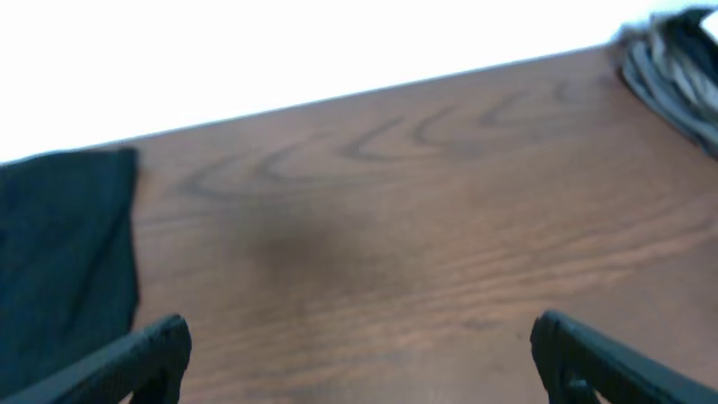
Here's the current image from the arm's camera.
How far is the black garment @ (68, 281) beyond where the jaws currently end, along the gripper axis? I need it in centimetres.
20.7 centimetres
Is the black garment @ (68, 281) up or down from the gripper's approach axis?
down
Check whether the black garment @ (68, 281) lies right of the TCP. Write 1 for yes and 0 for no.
0
